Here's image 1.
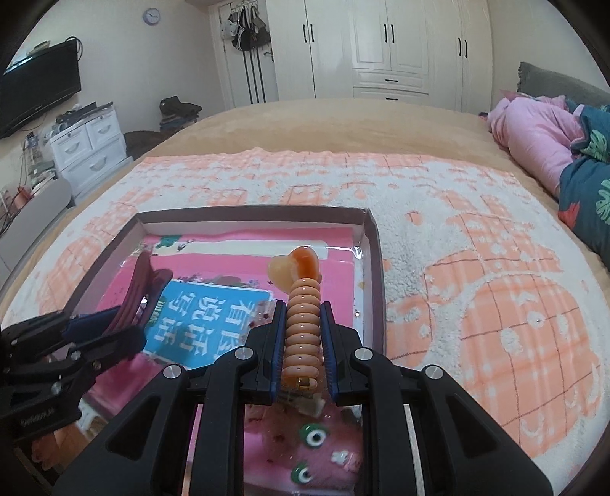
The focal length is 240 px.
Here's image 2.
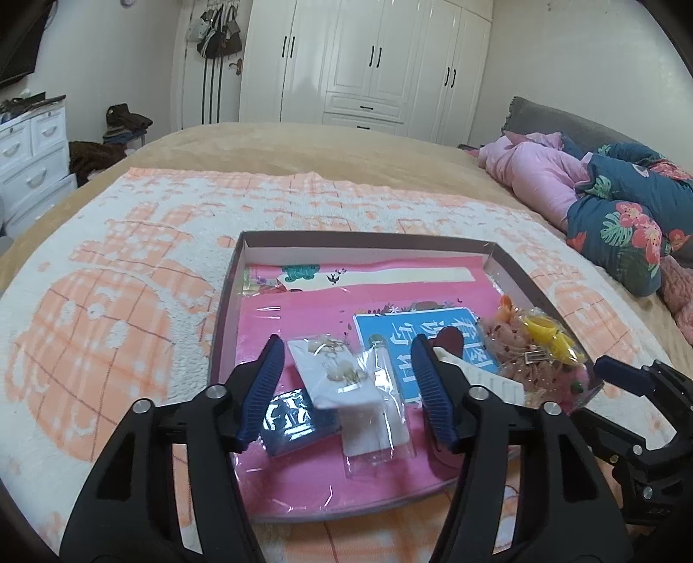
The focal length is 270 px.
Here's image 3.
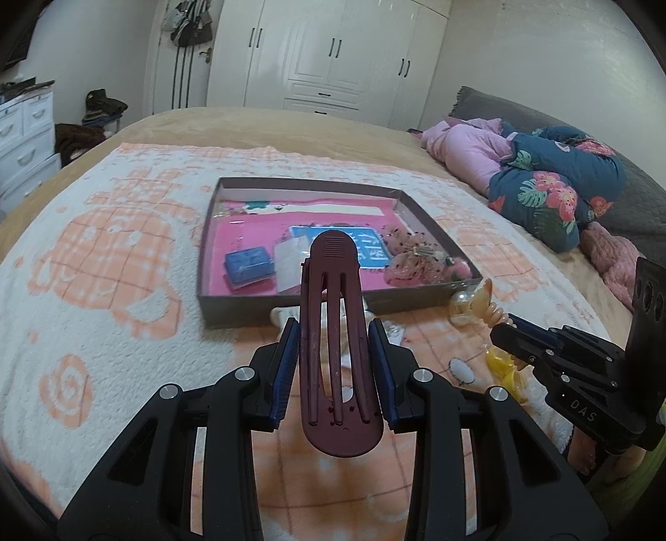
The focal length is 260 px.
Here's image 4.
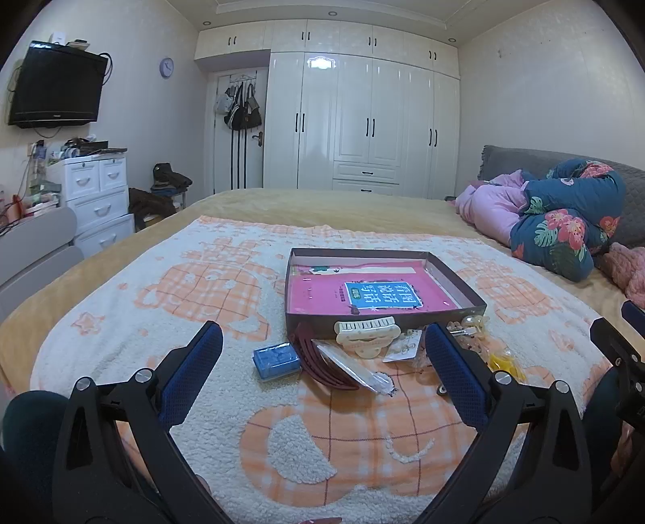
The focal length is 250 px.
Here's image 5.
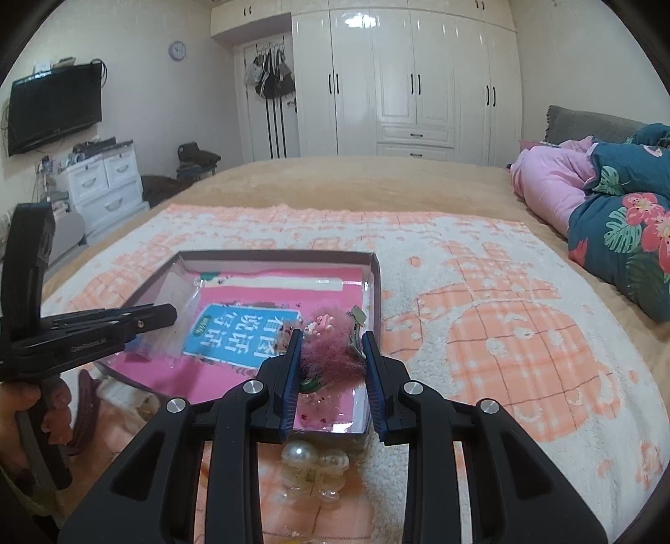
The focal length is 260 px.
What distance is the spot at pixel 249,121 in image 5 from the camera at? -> 281.1 cm.
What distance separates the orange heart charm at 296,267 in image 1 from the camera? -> 13.6 cm.
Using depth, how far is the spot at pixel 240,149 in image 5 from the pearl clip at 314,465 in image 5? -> 361.3 cm.
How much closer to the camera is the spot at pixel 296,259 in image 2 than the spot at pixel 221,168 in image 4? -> 285.6 cm.
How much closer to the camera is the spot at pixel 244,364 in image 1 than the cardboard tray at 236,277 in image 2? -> 13.8 cm.
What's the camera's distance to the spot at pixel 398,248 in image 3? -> 30.4 cm.
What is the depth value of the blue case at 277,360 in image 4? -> 22.6 cm.
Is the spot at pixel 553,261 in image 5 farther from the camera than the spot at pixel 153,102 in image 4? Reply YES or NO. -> NO.
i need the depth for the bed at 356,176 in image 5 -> 92.0 cm.
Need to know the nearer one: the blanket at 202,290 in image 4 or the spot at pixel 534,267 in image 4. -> The blanket at 202,290 in image 4.
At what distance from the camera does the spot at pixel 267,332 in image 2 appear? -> 19.4 cm.
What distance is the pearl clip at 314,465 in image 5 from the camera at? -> 12.4 cm.
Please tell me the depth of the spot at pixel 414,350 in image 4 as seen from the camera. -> 25.2 cm.
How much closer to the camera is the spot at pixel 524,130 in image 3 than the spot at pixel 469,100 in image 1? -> 45.6 cm.
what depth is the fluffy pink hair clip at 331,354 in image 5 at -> 9.9 cm.
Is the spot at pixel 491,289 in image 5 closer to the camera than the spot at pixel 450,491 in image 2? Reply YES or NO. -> NO.
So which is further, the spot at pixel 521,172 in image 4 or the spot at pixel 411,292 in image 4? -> The spot at pixel 521,172 in image 4.
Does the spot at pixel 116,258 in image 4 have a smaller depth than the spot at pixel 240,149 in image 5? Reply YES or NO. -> YES.
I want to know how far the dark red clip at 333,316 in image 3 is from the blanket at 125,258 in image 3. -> 25.0 cm.
